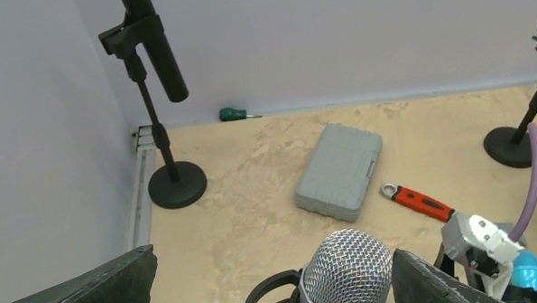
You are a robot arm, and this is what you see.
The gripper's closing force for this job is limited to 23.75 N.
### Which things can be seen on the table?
Grey case, red-handled tool, green-handled tool, black stands, silver mesh dome

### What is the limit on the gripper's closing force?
23.75 N

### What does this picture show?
A gripper's view of a beige tabletop against a pale wall, with a few tools, a case and black stands on it.

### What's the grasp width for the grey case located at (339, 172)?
I'd say 11.6 centimeters.

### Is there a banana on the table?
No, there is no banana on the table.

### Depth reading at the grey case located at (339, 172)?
About 69.6 centimeters.

